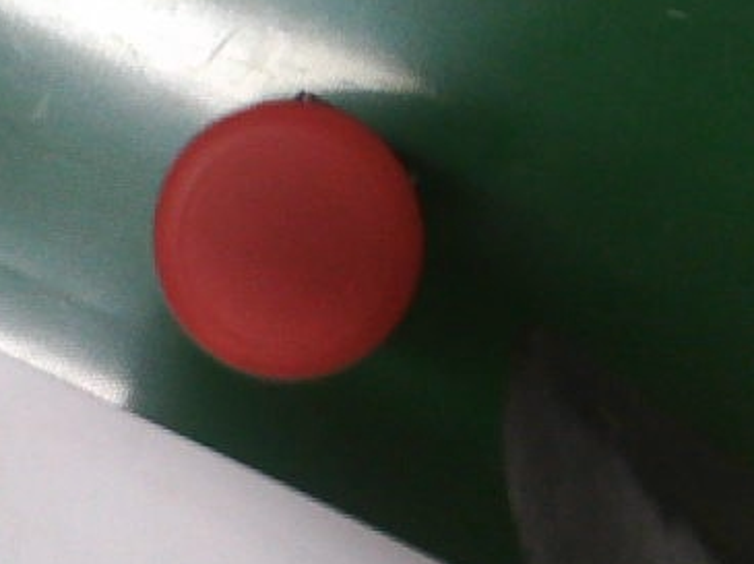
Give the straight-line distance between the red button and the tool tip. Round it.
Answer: about 3 centimetres
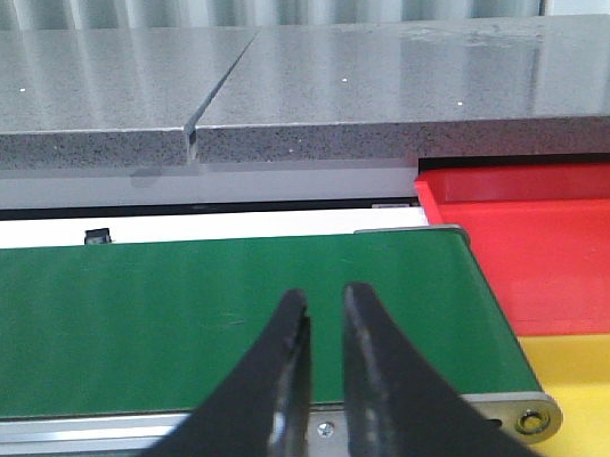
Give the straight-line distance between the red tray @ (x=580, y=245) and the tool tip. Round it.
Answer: about 42 centimetres
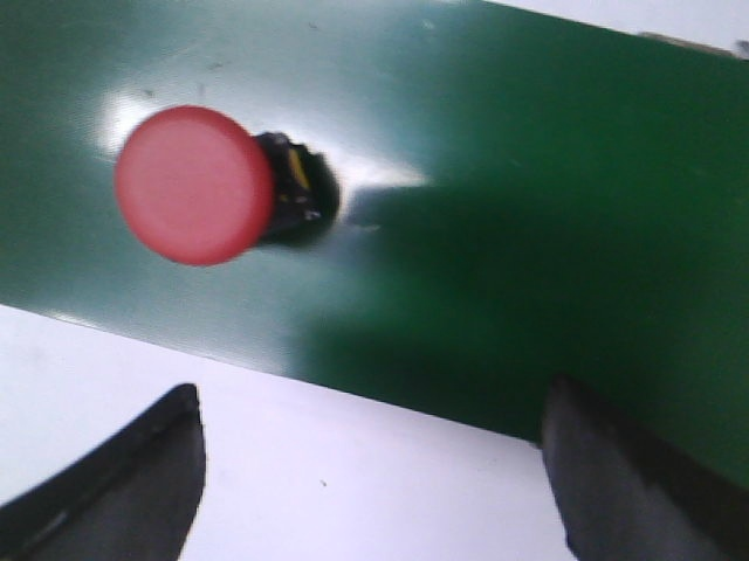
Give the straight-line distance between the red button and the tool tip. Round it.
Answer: about 7 centimetres
